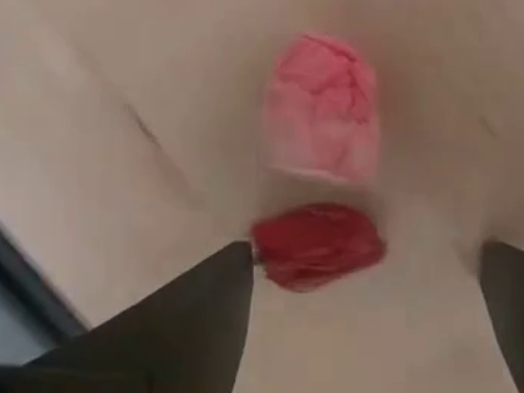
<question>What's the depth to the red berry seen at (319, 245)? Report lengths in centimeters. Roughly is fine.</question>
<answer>11 cm</answer>
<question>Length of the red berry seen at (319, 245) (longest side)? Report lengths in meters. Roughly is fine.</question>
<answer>0.03 m</answer>
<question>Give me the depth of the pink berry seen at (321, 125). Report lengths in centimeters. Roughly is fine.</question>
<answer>9 cm</answer>
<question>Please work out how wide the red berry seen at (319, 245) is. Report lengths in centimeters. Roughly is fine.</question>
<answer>2 cm</answer>
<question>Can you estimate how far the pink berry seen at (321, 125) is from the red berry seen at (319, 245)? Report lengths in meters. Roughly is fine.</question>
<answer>0.03 m</answer>
